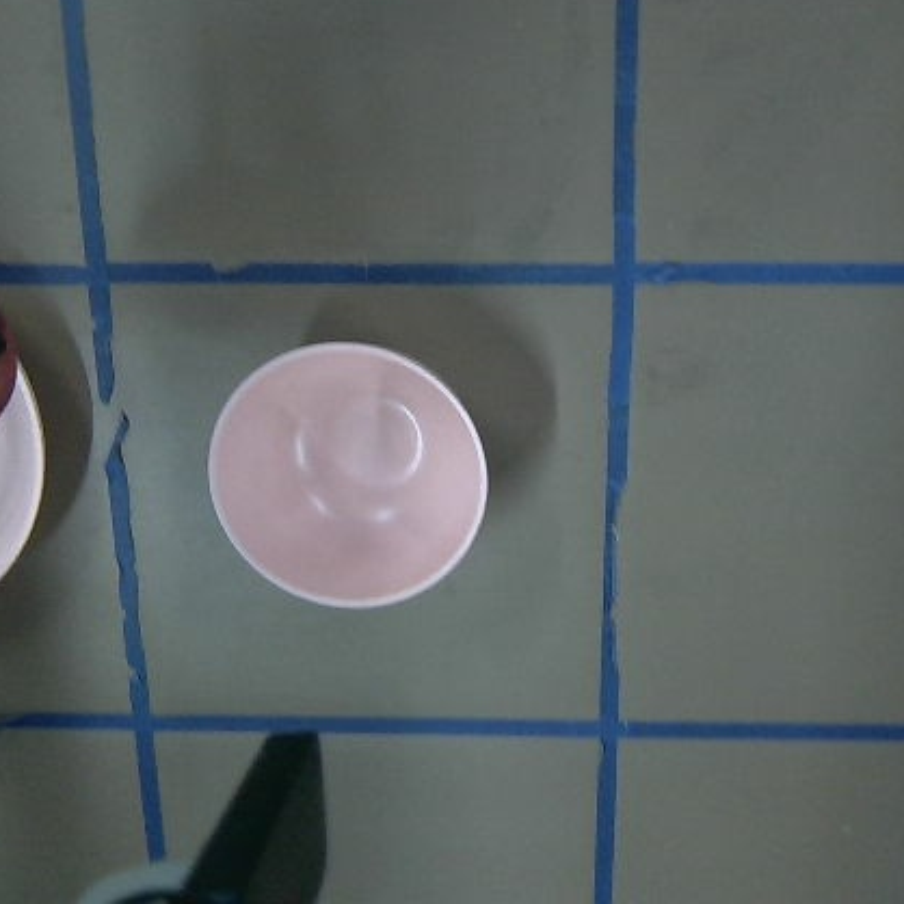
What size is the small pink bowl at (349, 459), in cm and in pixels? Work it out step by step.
True size ≈ 12.1 cm
Edges: (210, 475), (485, 475)
Size in the image = 485 - 210 = 275 px
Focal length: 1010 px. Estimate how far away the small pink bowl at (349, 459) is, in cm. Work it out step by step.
Depth = focal length * true size / size in the image = 1010 * 12.1 / 275 = 44.4 cm
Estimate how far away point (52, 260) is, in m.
0.466
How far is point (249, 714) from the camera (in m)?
0.527
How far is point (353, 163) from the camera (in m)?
0.451
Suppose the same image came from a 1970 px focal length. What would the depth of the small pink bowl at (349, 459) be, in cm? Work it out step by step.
Depth = focal length * true size / size in the image = 1970 * 12.1 / 275 = 86.7 cm
